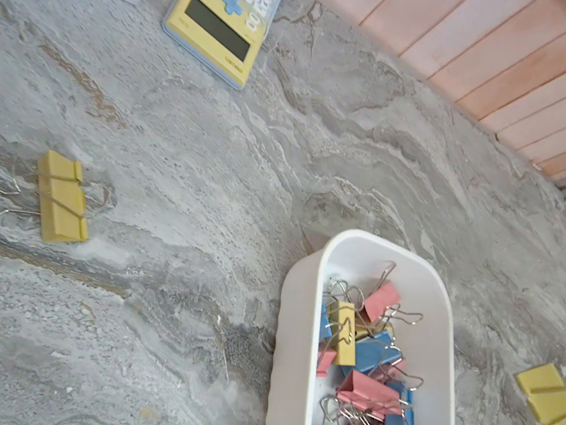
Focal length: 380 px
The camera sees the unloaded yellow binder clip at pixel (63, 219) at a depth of 23.1 centimetres.
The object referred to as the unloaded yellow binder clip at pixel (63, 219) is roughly 5.0 centimetres long.
